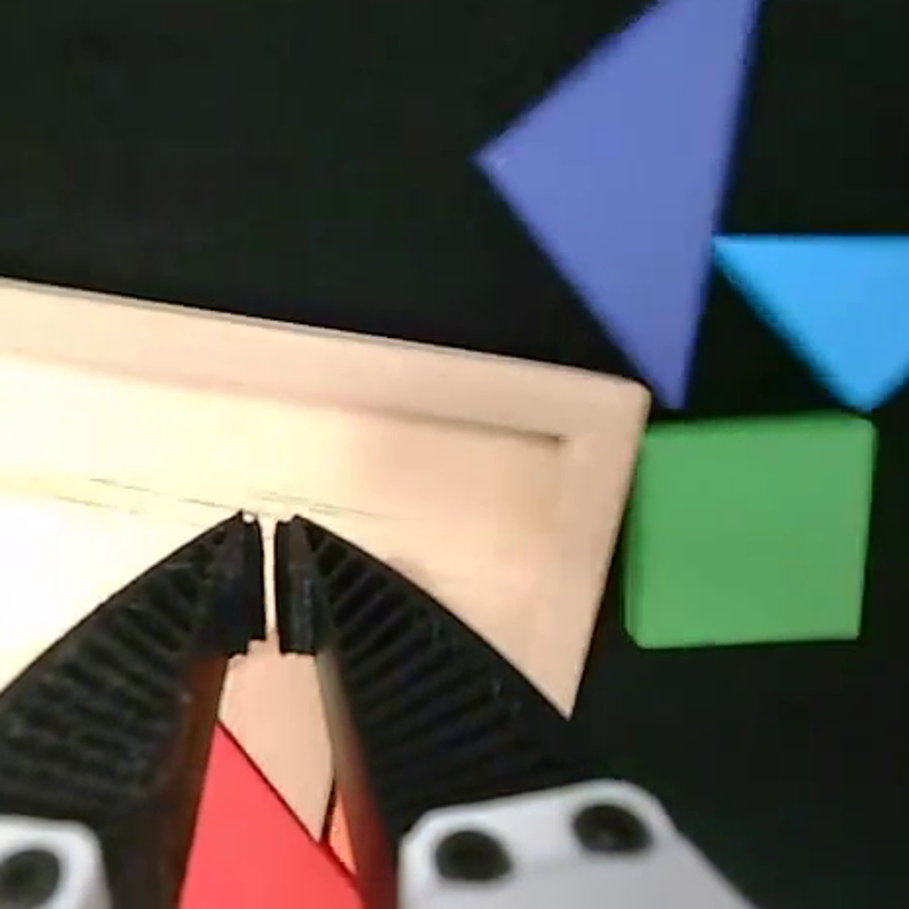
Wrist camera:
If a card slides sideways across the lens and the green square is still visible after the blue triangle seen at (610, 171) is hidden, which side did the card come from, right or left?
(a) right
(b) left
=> (b)
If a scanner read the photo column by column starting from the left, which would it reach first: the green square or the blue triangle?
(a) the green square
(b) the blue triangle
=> (b)
